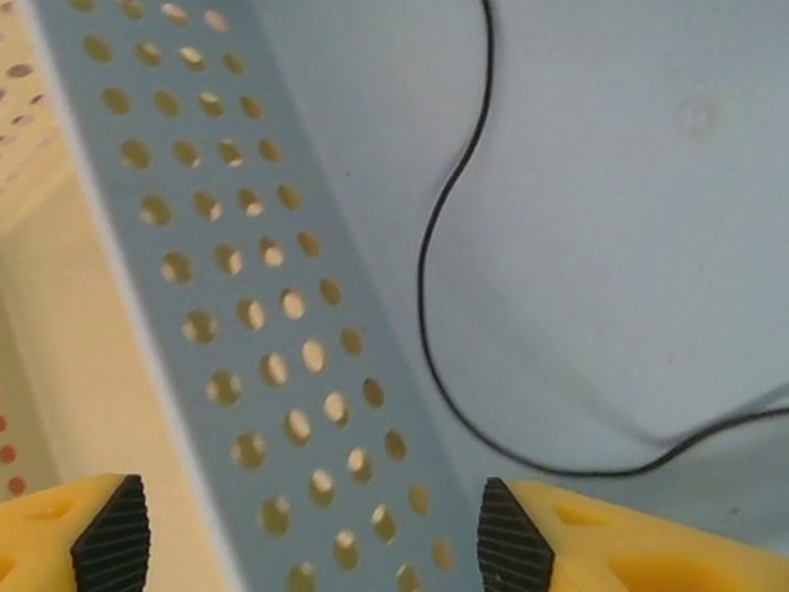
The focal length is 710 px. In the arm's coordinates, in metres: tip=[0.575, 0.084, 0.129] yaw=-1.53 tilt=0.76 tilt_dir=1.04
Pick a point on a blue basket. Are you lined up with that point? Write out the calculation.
Blue basket: pixel (221, 269)
Going straight down, the gripper lands at: (582, 359)
Offset right in the picture ~ -0.070 m
Offset up in the picture ~ 0.022 m
Picture right, in the arm's axes = (cos(yaw), sin(yaw)) = (cos(-1.53), sin(-1.53)) = (0.041, -0.999)
Picture up, in the arm's axes = (-sin(yaw), cos(yaw)) = (0.999, 0.041)
Move = offset right * picture right + offset up * picture up = -0.070 * (0.041, -0.999) + 0.022 * (0.999, 0.041) = (0.019, 0.071) m
Target = tip + move = (0.575, 0.084) + (0.019, 0.071) = (0.594, 0.155) m
Length of the move = sqrt(0.019**2 + 0.071**2) = 0.073 m
Lined up (within 0.02 m)? 0.073 >= 0.02, so no
